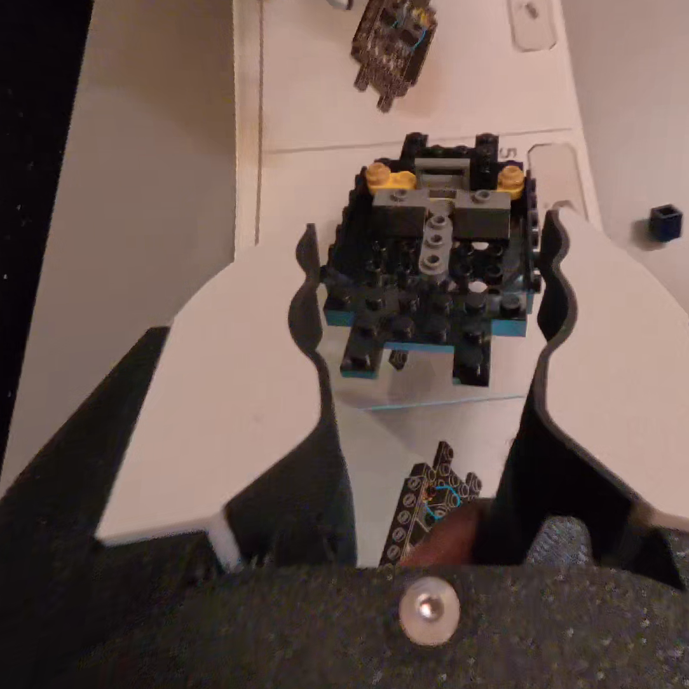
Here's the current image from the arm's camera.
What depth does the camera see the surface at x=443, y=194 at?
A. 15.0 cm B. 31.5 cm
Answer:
A
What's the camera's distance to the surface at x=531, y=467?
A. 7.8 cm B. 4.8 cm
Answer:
A
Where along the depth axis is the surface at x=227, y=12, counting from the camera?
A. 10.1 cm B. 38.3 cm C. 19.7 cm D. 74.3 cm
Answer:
C
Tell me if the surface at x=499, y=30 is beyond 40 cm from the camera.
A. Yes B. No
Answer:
B
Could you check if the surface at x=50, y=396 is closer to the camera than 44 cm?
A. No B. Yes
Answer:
B
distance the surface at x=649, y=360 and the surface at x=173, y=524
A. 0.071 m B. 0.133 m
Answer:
A
